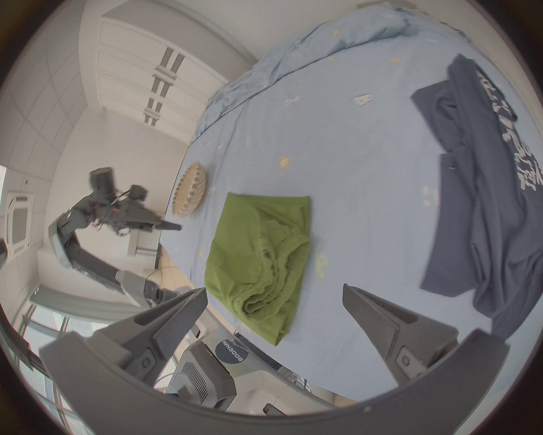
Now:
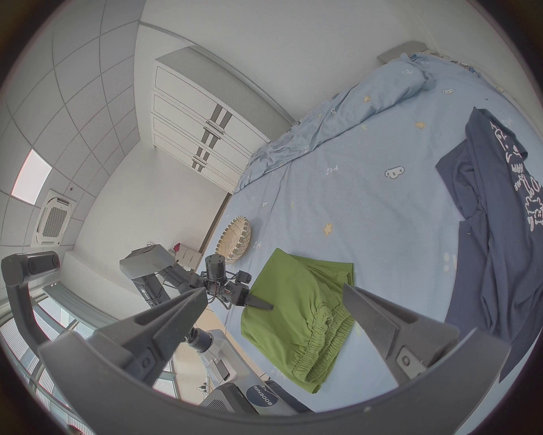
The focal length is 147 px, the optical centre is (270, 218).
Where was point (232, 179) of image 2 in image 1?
[189, 129]
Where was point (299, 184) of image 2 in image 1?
[255, 120]
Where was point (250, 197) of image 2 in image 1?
[206, 143]
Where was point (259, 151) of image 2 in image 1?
[216, 94]
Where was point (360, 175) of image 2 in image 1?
[322, 103]
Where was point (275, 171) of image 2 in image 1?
[231, 111]
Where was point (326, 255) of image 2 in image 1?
[282, 190]
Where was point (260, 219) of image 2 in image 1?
[215, 163]
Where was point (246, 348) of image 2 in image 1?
[211, 302]
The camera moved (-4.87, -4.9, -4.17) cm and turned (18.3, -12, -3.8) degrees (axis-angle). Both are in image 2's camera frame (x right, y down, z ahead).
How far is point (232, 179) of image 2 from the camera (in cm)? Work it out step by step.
Match in image 1: (189, 129)
Lens distortion: too large to triangulate
Estimated depth: about 231.3 cm
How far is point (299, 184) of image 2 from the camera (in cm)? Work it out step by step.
Match in image 1: (255, 120)
Lens distortion: too large to triangulate
Estimated depth: about 62.0 cm
